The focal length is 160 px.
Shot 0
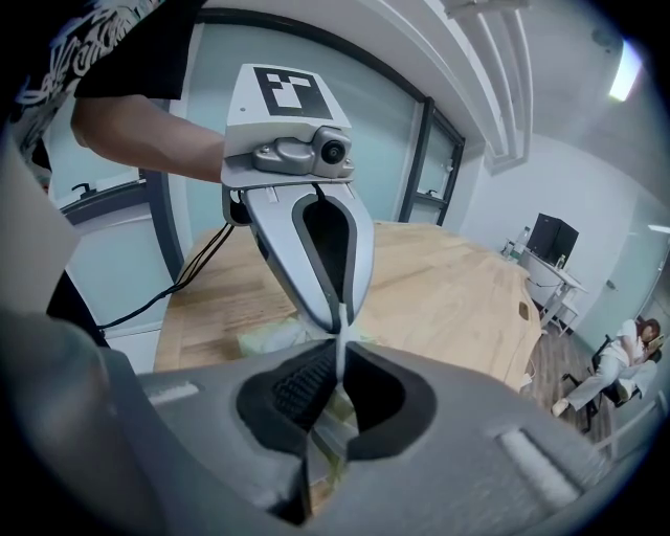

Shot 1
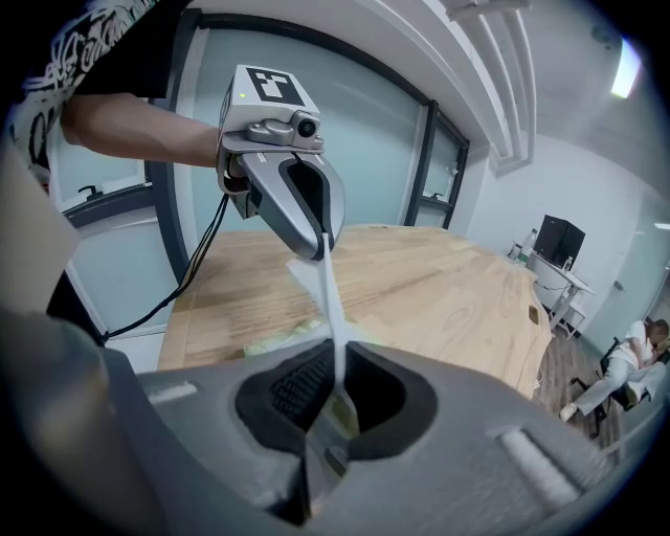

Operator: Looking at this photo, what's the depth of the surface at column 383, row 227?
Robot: approx. 76.2 centimetres
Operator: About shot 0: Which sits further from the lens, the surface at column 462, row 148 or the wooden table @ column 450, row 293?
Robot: the surface at column 462, row 148
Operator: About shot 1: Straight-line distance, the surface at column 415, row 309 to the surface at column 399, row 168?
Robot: approx. 130.8 centimetres
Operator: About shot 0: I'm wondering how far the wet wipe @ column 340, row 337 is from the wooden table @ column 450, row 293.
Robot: approx. 33.3 centimetres
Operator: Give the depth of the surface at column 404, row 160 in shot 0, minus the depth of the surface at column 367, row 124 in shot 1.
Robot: 33.9 centimetres
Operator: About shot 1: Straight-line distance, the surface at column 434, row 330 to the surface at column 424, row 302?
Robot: approx. 7.0 centimetres
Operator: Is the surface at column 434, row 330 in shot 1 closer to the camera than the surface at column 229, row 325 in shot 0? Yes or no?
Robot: no
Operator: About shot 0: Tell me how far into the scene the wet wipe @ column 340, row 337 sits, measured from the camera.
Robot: approx. 9.9 centimetres
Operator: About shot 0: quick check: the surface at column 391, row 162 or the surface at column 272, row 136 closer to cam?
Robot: the surface at column 272, row 136
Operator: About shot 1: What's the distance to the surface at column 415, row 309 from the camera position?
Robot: approx. 25.7 centimetres
